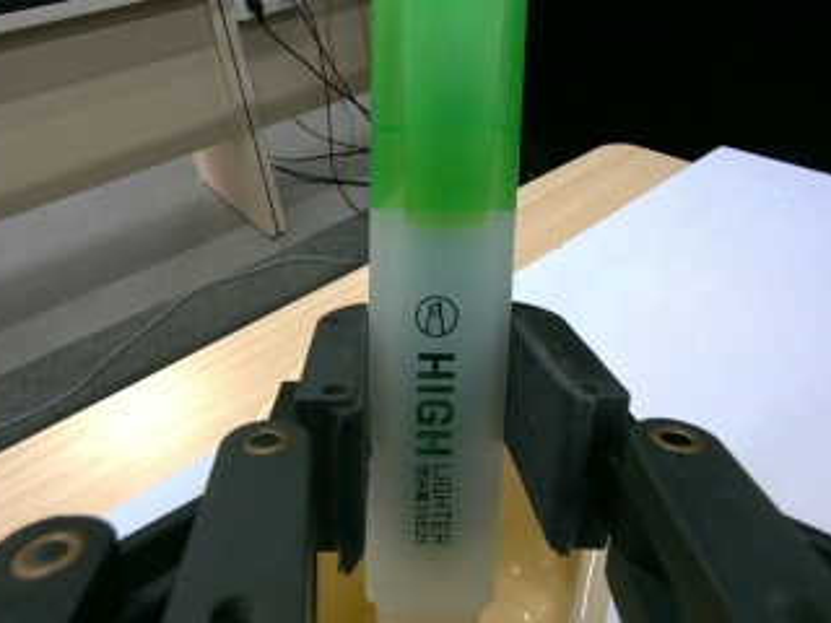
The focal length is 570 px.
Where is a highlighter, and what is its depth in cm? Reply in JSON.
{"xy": [447, 42], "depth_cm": 7.7}
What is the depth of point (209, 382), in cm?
33.6
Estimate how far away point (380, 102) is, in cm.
8.2
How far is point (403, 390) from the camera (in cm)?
9.0
